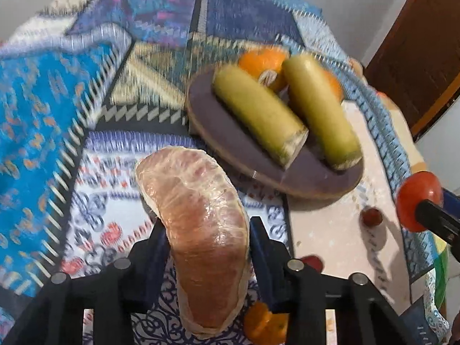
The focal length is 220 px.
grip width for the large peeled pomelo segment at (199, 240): 1.6 inches
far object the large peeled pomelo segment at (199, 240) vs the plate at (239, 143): the plate
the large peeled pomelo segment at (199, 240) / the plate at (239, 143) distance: 4.0 inches
